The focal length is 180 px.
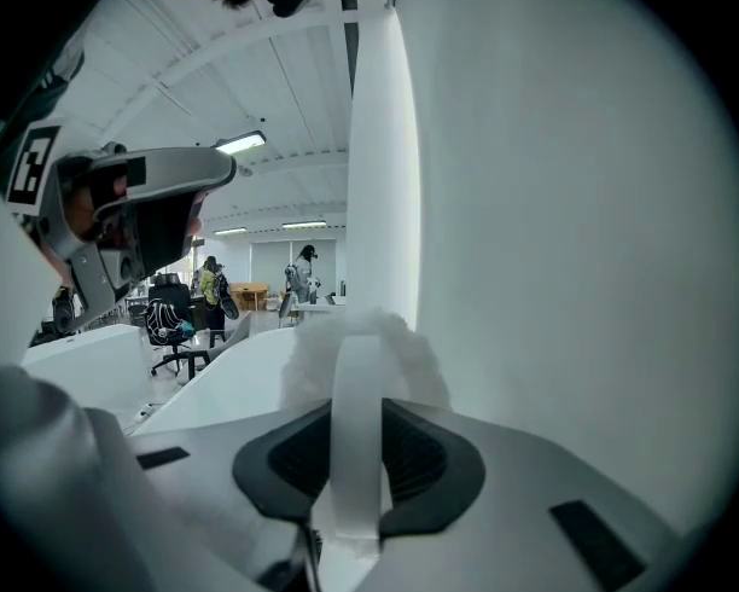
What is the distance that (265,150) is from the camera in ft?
6.308

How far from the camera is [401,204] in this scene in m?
0.399

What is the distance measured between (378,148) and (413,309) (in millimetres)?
417

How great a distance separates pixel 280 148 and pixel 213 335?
2.461 metres

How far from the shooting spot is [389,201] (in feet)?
1.315

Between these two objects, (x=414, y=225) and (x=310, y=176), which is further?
(x=310, y=176)

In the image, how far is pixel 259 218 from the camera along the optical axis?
4.091 m

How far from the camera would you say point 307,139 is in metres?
1.851

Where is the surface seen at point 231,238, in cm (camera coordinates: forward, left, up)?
(551.2, 499.3, 213.0)

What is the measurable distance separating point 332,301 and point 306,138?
2.131m

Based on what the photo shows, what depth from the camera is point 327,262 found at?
570.9cm

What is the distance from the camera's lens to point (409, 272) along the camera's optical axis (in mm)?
413

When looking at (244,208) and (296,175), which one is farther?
(244,208)

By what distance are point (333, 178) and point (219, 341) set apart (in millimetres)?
2969

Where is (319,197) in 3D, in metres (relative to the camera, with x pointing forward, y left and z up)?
(3.557, 1.054, 2.107)

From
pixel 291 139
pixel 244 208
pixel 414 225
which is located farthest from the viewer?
pixel 244 208

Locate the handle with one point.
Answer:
(359, 452)

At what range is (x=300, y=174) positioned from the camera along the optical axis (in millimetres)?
2623
